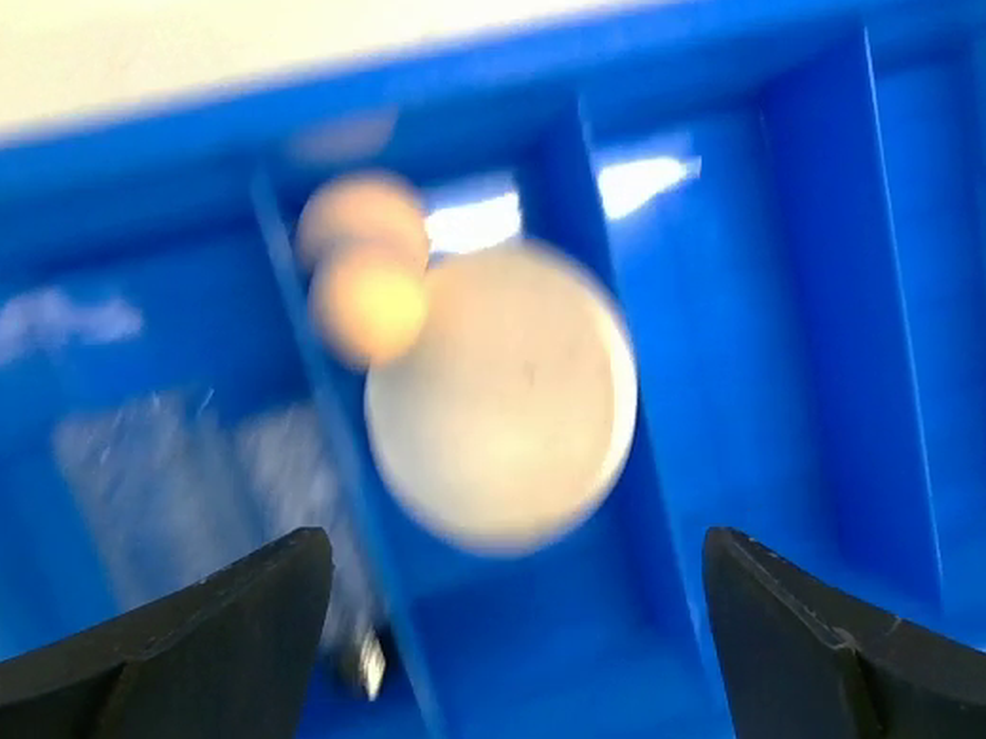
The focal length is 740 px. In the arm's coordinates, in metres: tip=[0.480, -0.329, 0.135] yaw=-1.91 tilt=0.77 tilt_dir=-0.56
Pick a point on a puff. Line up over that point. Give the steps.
Puff: pixel (501, 395)
Spot straight below the gripper: (471, 485)
Offset right in the picture ≈ 0.008 m
Offset up in the picture ≈ 0.026 m
Picture right, in the arm's axes = (cos(yaw), sin(yaw)) = (cos(-1.91), sin(-1.91)) = (-0.333, -0.943)
Picture up, in the arm's axes = (-sin(yaw), cos(yaw)) = (0.943, -0.333)
Move = offset right × picture right + offset up × picture up = 0.008 × (-0.333, -0.943) + 0.026 × (0.943, -0.333) = (0.022, -0.016) m
New position = tip + move = (0.480, -0.329) + (0.022, -0.016) = (0.502, -0.345) m
Distance to move = √(0.022² + (-0.016)²) = 0.027 m
Lined up before the move (within 0.02 m)? 0.027 ≥ 0.02, so no
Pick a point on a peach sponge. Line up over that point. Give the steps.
Peach sponge: pixel (368, 300)
Spot straight below the gripper: (471, 485)
Offset right in the picture ≈ -0.028 m
Offset up in the picture ≈ 0.052 m
Picture right, in the arm's axes = (cos(yaw), sin(yaw)) = (cos(-1.91), sin(-1.91)) = (-0.333, -0.943)
Picture up, in the arm's axes = (-sin(yaw), cos(yaw)) = (0.943, -0.333)
Move = offset right × picture right + offset up × picture up = -0.028 × (-0.333, -0.943) + 0.052 × (0.943, -0.333) = (0.058, 0.009) m
New position = tip + move = (0.480, -0.329) + (0.058, 0.009) = (0.538, -0.320) m
Distance to move = √(0.058² + 0.009²) = 0.059 m
Lined up before the move (within 0.02 m)? 0.059 ≥ 0.02, so no
